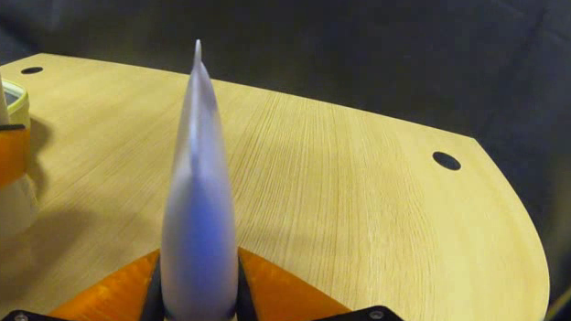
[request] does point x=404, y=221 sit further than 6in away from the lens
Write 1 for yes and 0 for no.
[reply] 1
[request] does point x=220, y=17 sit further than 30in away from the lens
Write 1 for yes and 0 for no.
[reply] 0
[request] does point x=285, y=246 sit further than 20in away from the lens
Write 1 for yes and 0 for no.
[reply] 0
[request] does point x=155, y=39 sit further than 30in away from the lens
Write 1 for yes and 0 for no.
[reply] 0
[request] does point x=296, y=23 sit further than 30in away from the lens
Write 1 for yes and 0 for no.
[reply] 0
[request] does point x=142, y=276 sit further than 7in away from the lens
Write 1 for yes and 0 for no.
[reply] 0
